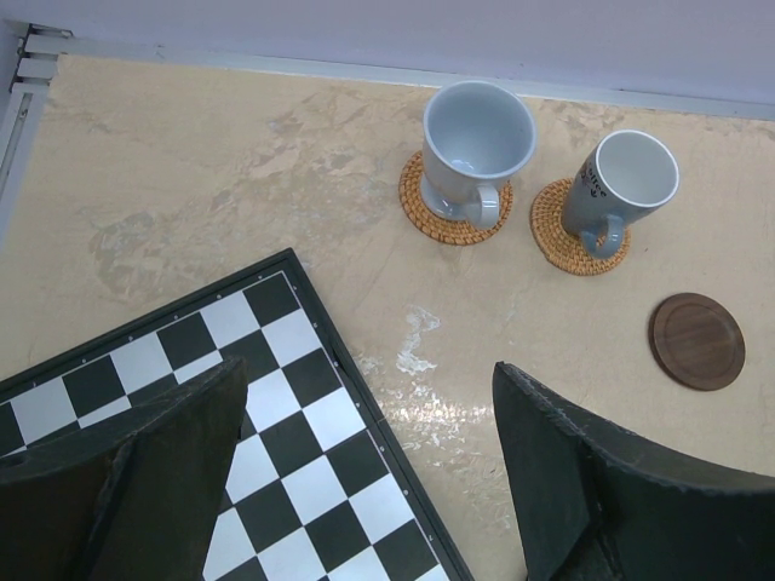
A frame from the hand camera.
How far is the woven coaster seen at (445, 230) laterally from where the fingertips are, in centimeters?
I'd say 5.5 cm right.
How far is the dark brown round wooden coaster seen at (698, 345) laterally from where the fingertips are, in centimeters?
I'd say 28.1 cm right.
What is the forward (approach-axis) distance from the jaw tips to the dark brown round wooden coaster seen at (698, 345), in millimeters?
Looks like 163 mm.
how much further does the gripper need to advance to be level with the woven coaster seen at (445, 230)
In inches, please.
About 9.8 in.
